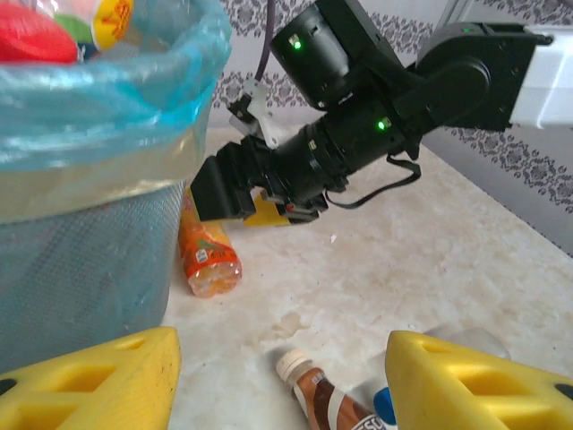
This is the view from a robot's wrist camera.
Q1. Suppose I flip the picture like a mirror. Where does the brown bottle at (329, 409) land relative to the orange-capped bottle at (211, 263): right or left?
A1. left

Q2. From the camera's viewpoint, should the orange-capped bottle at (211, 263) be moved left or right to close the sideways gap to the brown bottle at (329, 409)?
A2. right

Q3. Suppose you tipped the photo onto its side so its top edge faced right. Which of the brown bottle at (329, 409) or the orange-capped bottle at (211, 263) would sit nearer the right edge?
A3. the orange-capped bottle

